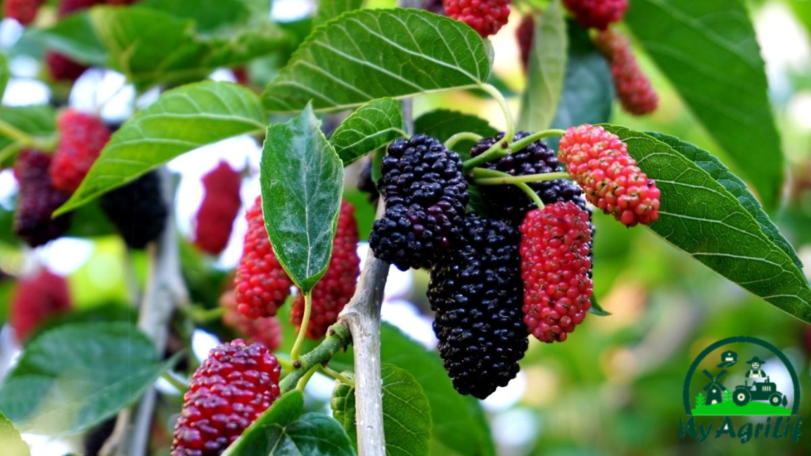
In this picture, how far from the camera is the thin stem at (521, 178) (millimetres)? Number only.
213

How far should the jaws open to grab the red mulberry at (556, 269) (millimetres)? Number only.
11

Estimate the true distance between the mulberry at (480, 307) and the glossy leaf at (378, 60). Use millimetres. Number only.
49

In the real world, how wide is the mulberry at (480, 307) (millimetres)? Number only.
14

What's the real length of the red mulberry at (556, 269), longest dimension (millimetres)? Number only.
22

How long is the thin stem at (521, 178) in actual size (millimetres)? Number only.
16

